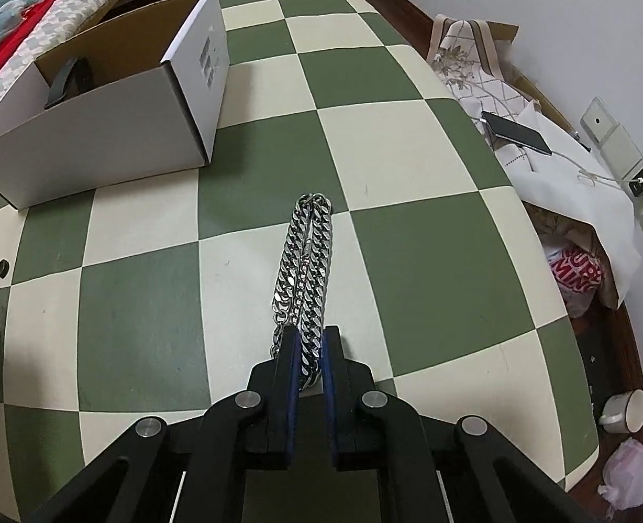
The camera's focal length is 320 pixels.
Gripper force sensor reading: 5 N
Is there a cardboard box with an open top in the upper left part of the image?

Yes, there is.

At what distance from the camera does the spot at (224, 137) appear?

approximately 0.181m

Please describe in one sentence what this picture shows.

A black gripper is positioned at a silver chain lying on a green and cream checkered surface, with an open box at the upper left and assorted household items to the right.

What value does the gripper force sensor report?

The gripper force sensor reports 5 N.

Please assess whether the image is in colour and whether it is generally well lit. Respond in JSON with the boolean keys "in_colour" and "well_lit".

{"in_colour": true, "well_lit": true}

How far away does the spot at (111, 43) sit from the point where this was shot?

approximately 0.171m

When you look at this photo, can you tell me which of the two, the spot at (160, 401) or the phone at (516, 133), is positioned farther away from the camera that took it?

the phone at (516, 133)

